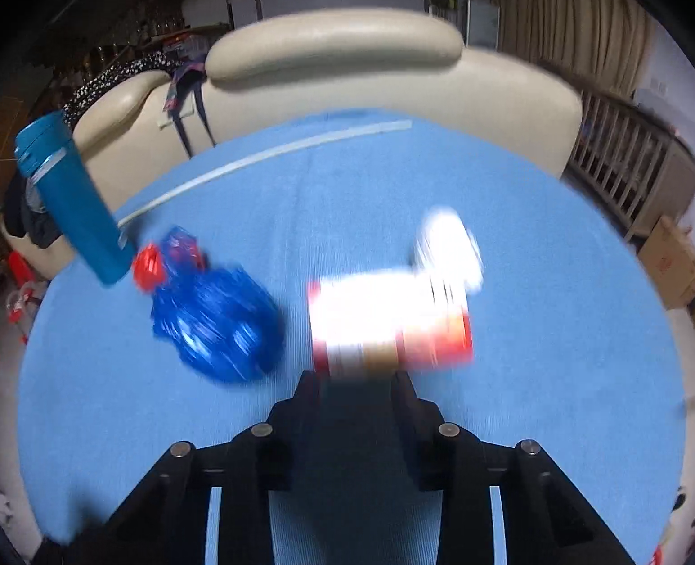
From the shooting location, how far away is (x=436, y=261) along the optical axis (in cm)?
17.9

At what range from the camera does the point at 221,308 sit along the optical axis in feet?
0.478

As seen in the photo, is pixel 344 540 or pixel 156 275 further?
pixel 156 275

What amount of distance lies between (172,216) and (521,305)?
423mm

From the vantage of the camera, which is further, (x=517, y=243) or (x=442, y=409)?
(x=517, y=243)

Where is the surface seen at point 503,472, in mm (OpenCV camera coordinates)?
(47, 57, 59)

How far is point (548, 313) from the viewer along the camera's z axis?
0.617 feet

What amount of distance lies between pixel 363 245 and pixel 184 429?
21.2 centimetres

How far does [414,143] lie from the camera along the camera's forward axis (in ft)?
1.343

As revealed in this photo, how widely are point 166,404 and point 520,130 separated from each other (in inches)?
30.47

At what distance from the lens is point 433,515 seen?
4.27 inches

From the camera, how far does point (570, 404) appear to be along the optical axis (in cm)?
13.7

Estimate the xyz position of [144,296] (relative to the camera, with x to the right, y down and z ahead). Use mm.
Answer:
(-212, 10, 232)

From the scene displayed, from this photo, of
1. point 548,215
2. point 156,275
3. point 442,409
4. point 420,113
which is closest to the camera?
point 442,409

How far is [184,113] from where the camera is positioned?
0.483 meters

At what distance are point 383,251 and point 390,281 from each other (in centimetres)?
12.3

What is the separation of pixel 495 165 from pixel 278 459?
1.487 feet

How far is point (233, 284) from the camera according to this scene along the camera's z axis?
15.2cm

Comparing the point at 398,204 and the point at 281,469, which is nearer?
the point at 281,469

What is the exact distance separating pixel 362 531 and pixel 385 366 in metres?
0.101

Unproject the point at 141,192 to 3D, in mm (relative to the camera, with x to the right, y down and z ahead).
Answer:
(-395, -181, 403)

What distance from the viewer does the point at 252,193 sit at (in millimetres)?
331

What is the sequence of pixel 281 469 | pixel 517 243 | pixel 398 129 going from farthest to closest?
1. pixel 398 129
2. pixel 517 243
3. pixel 281 469
